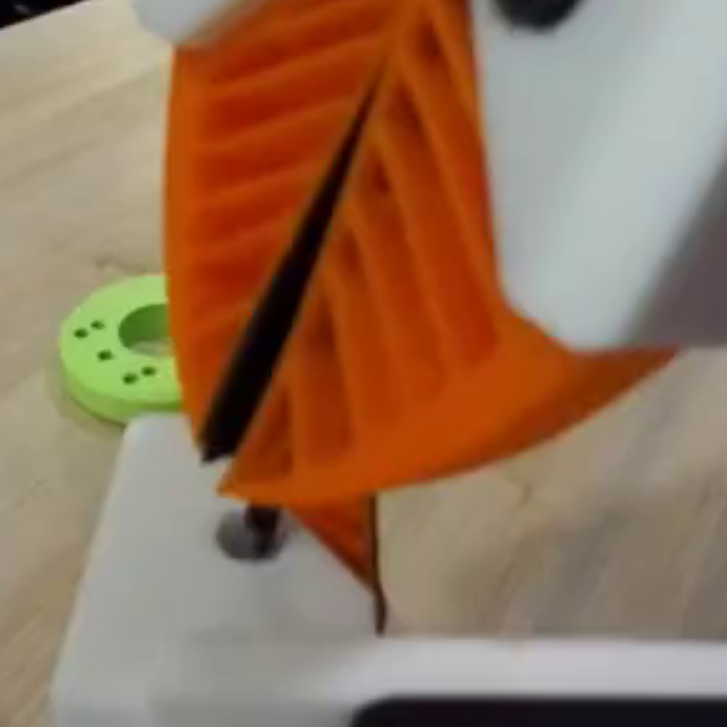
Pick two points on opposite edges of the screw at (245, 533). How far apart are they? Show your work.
Physical span ≈ 1.0 cm
Edge pixels: (217, 531), (288, 538)
Span in the image = sqrt((288 - 217)^2 + (538 - 531)^2) = 71 px
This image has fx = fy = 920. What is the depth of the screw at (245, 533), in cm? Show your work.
Distance from the camera = focal length * physical span / span in the image = 920 * 1.0 / 71 = 13.0 cm
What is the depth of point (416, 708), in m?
0.084
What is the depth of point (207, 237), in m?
0.114
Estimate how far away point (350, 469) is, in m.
0.097
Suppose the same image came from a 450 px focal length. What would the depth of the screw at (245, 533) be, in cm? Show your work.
Distance from the camera = focal length * physical span / span in the image = 450 * 1.0 / 71 = 6.3 cm
